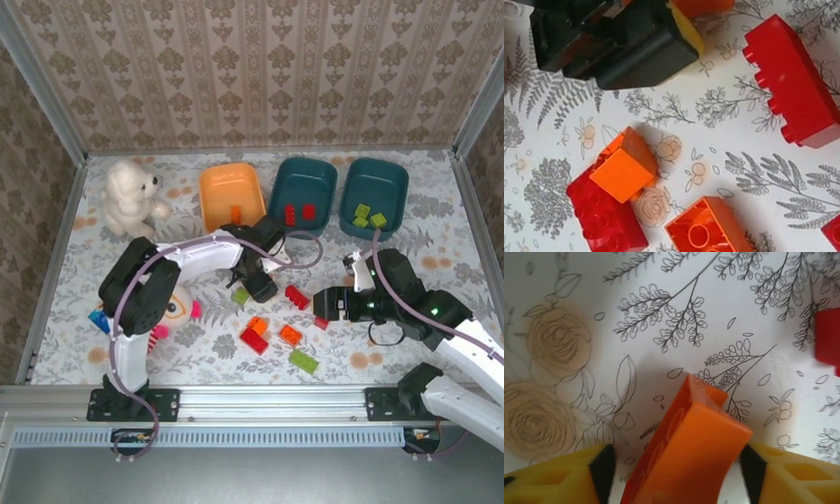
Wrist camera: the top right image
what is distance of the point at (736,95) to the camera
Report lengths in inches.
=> 10.5
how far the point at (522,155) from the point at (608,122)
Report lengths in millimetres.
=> 99
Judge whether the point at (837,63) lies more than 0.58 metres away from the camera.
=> No
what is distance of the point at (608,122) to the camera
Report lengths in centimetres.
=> 32.0
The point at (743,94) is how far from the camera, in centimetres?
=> 26.6
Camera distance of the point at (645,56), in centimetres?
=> 22.9
